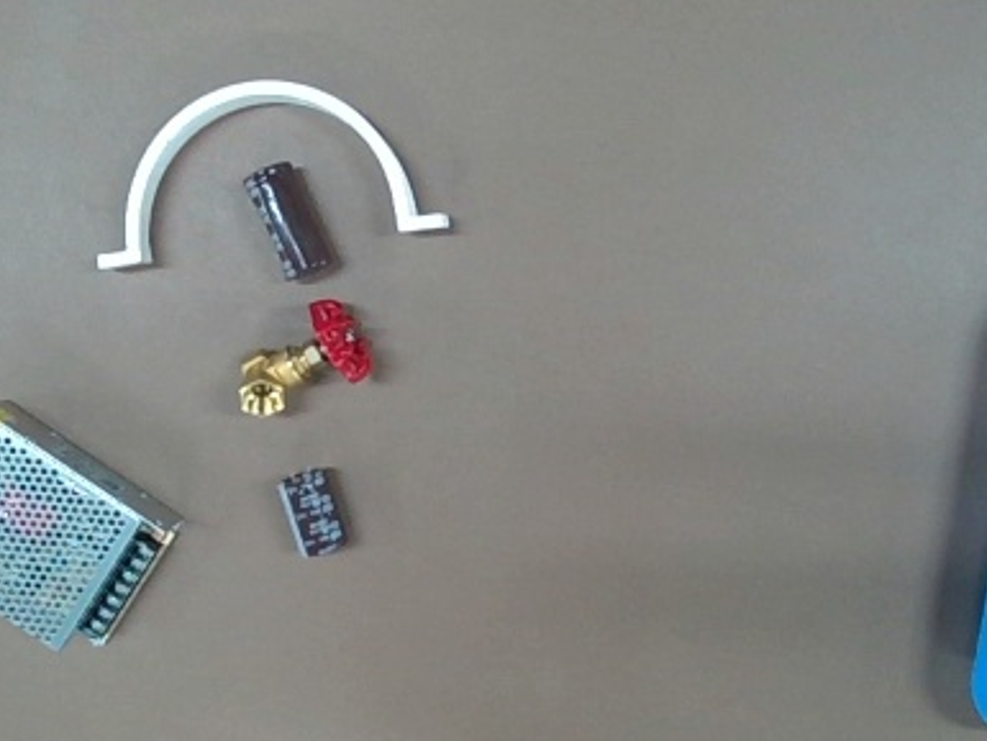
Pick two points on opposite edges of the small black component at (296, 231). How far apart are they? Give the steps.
True size ≈ 6.4 cm
Opposite edges: (267, 166), (315, 274)
Size in pixels = √((315 - 267)² + (274 - 166)²) = 118 px
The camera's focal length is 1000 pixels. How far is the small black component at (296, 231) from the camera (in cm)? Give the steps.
Distance = focal length × true size / size in pixels = 1000 × 6.4 / 118 = 54.2 cm
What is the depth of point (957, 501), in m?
0.59
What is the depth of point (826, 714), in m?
0.61
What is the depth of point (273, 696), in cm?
61.9
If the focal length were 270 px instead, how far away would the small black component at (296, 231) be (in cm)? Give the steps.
Distance = focal length × true size / size in pixels = 270 × 6.4 / 118 = 14.6 cm
